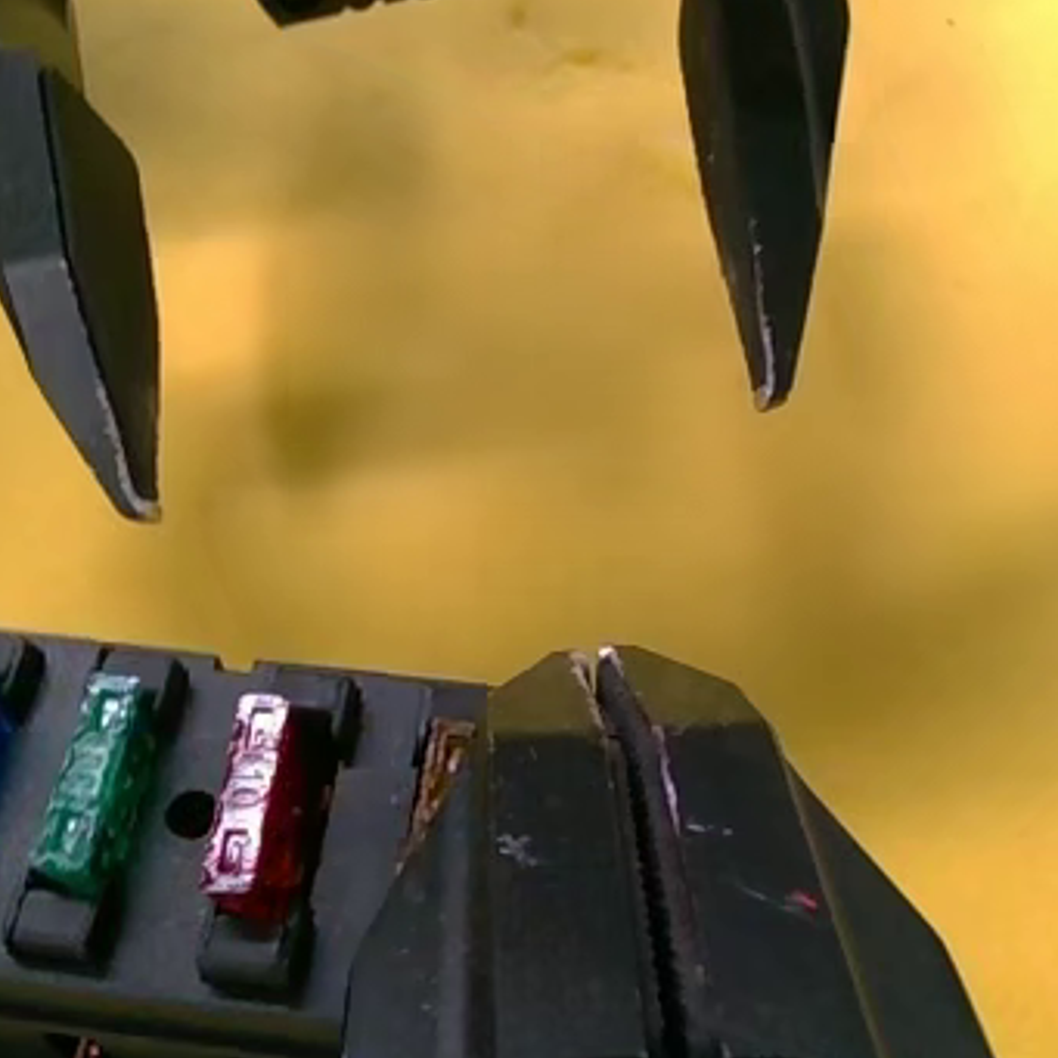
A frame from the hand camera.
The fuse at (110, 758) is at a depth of 11.6 centimetres.
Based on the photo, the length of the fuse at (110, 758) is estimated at 2.1 centimetres.
